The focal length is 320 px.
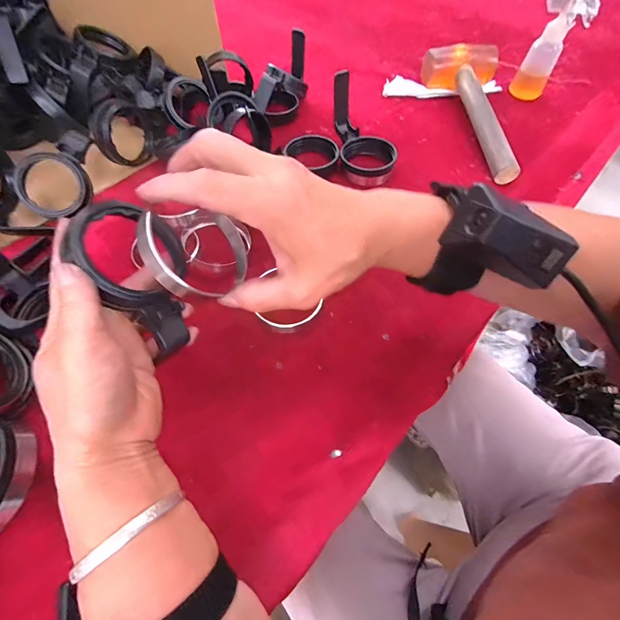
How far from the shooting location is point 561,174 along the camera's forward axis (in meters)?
0.441

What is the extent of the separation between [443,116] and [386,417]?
0.472m

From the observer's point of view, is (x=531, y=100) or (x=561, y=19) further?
(x=531, y=100)

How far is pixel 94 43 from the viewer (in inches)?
17.20

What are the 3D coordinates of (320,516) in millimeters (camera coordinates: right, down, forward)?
(8, 151, 235)

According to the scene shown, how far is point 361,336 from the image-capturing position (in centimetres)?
30.7

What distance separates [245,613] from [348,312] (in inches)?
8.99

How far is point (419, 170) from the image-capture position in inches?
17.58

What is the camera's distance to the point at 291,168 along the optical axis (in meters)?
0.176

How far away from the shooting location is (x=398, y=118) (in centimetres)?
49.8

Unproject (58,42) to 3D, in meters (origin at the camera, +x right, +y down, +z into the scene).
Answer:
(-0.327, -0.348, 0.418)

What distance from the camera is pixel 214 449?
9.76 inches

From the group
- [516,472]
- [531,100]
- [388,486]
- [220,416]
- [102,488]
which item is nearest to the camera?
[102,488]

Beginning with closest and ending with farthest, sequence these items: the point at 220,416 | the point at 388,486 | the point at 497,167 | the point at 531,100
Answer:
the point at 220,416
the point at 497,167
the point at 531,100
the point at 388,486

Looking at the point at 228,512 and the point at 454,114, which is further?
the point at 454,114

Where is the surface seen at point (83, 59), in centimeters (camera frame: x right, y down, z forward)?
(-29.0, -32.2, 41.2)

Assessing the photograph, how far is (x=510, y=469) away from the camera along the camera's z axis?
0.369 m

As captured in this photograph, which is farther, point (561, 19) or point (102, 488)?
point (561, 19)

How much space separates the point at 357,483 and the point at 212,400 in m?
0.134

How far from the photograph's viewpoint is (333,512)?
237 millimetres

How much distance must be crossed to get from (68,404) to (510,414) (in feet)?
1.394

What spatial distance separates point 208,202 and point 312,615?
37.9 centimetres

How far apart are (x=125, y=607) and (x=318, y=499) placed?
0.129m
